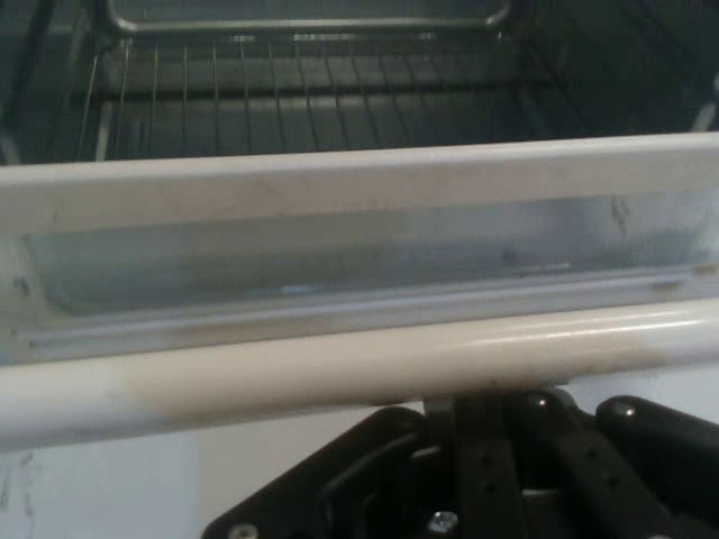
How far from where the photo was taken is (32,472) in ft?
1.17

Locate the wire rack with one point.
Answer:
(315,101)

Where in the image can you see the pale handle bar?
(360, 371)

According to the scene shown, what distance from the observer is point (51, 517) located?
1.126ft

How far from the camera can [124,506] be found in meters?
0.35

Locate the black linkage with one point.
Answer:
[494,472]

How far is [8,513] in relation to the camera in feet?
1.13

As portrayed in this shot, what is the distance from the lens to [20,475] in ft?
1.17
